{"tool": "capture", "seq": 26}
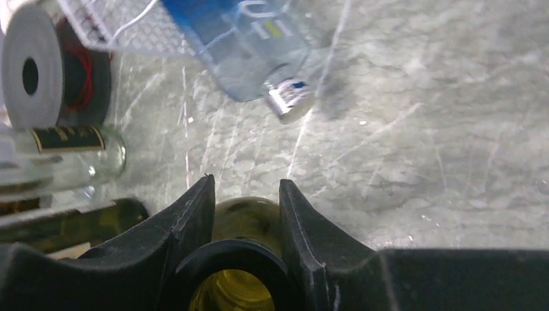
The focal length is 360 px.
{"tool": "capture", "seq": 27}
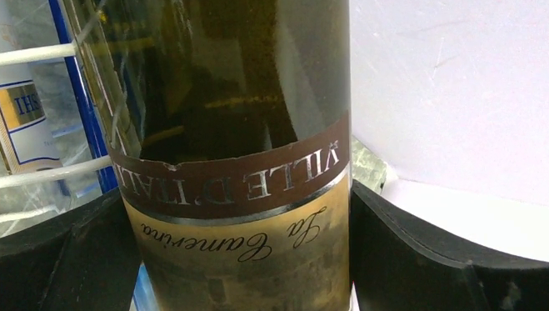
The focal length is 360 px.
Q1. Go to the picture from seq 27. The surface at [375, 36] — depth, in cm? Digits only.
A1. 24.4

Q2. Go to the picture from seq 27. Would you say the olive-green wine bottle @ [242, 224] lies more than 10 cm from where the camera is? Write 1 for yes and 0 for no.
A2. 0

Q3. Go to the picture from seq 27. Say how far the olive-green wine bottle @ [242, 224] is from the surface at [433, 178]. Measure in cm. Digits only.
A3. 45.1

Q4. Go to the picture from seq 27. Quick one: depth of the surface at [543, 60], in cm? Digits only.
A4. 20.8

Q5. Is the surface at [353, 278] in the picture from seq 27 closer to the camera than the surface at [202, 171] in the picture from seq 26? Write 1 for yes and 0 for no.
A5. 1

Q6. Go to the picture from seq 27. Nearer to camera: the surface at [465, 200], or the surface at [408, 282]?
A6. surface at [408, 282]

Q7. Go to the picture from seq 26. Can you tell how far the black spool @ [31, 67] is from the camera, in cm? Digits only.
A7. 50.6

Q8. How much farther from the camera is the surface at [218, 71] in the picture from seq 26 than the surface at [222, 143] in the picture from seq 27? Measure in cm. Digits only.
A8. 21.4

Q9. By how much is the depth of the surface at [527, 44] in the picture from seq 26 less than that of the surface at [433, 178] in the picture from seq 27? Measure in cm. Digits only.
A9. 24.4

